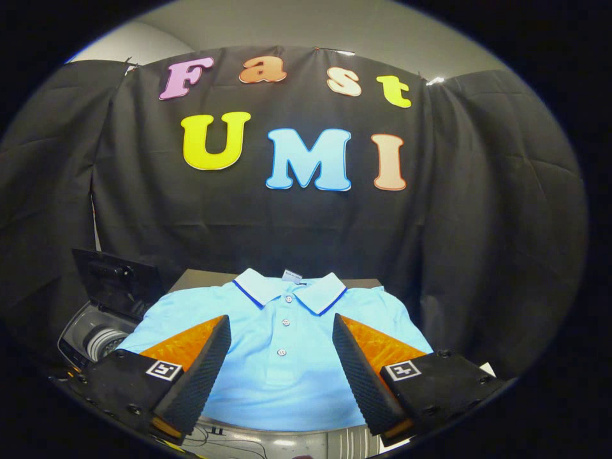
What distance is the spot at <315, 94> from the camera at (centimetres)? Number only. Answer: 75.3
What distance is the spot at <404, 272> from the camera at (centimetres)? Number only. Answer: 92.0
What distance is the spot at <234, 93> from the camera at (centimetres)? Number only. Answer: 73.4
What distance is the spot at <146, 278> from the camera at (centimetres)? Number only. Answer: 34.8
What distance is the spot at <301, 210> from the camera at (centimetres)? Number only. Answer: 87.9
What distance is the spot at <268, 262> from the camera at (centimetres)? Number only. Answer: 93.3
Let me know the depth of the spot at <461, 228>. (Unit: centimetres) Number only. Answer: 65.7
